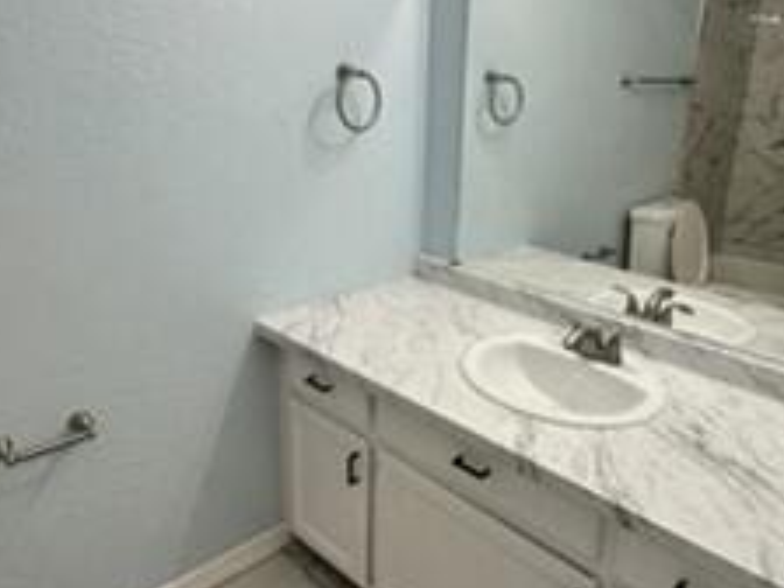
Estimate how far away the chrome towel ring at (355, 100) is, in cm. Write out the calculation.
Edge pixels: (355, 64), (355, 137)
Actual span ≈ 19.8 cm
Span in the image = 137 − 64 = 73 px
Focal length ≈ 690 px
Distance from the camera = focal length × actual span / span in the image = 690 × 19.8 / 73 = 187.2 cm
